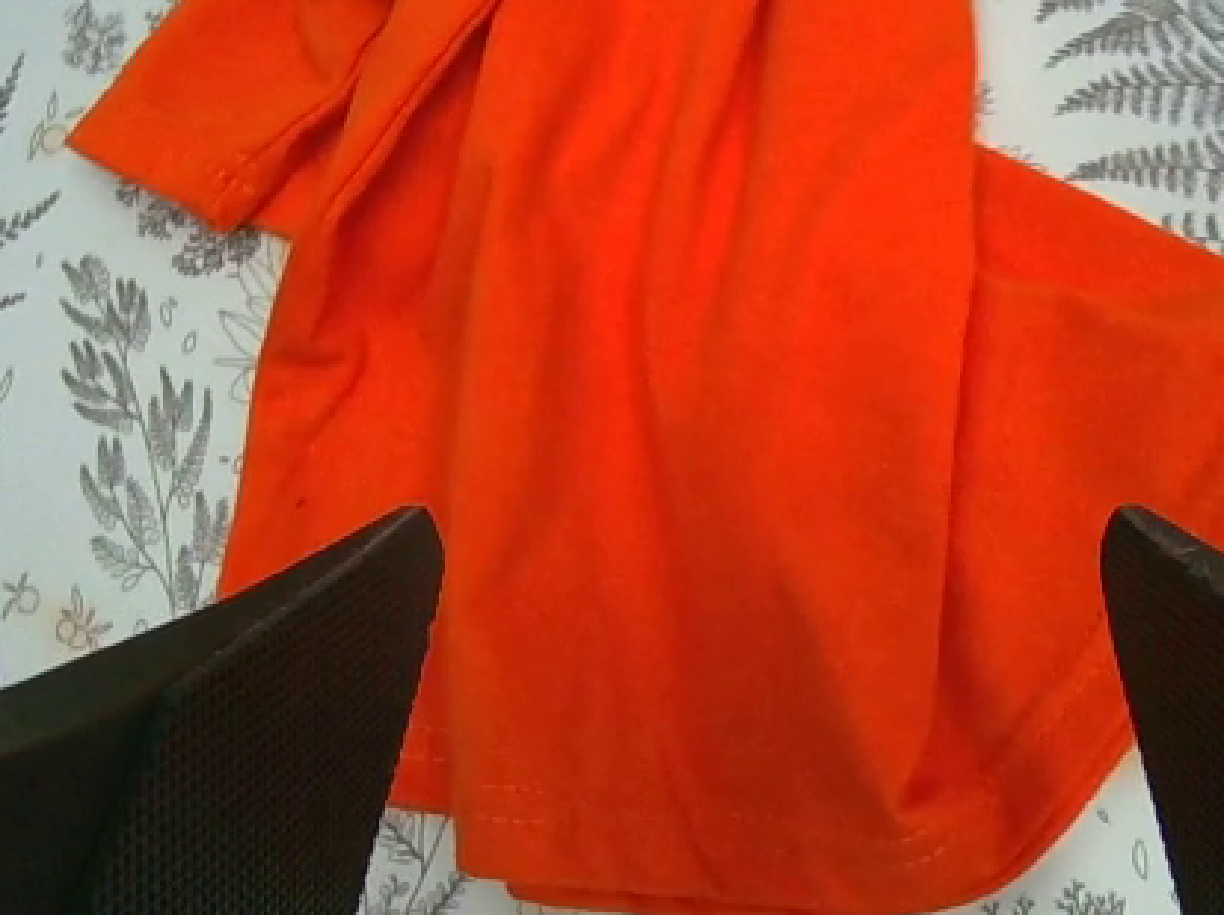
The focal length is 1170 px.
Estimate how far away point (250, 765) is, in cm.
9.7
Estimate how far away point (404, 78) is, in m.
0.25
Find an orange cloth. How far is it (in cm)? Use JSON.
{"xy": [772, 395], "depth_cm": 24.9}
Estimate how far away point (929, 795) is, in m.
0.24
